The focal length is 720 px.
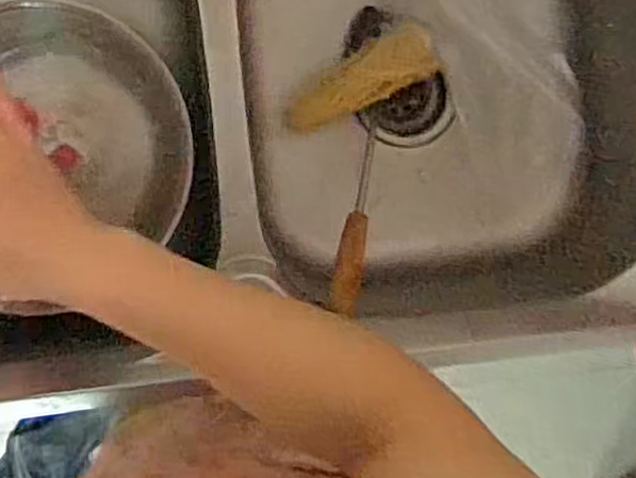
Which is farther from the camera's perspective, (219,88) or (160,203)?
(160,203)

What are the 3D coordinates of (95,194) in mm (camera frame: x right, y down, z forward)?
(-218, -43, 685)

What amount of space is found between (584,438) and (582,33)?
33.16 inches

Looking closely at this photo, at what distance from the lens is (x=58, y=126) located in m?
0.67

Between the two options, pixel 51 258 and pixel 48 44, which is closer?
pixel 51 258

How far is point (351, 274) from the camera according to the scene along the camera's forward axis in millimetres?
590

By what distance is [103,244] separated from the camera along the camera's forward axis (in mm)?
397

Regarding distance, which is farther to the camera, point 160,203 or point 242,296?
point 160,203

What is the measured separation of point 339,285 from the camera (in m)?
0.59

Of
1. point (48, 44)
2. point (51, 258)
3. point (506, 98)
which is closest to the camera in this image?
point (51, 258)

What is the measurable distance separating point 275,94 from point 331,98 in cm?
6.5

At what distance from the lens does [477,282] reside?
0.77 m

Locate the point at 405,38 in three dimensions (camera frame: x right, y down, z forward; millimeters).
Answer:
(82, -190, 685)

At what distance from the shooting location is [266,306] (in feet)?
1.37

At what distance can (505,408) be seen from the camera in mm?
1349

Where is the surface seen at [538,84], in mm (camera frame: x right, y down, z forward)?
(200, -144, 690)

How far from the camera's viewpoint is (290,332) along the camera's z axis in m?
0.42

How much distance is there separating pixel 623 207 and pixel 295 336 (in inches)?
14.98

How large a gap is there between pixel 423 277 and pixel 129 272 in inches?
17.47

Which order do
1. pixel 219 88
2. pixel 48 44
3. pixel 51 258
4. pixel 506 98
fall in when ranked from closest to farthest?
1. pixel 51 258
2. pixel 219 88
3. pixel 48 44
4. pixel 506 98

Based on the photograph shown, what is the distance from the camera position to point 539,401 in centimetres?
133.7

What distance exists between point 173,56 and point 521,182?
0.36 m

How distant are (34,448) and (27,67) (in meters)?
0.63
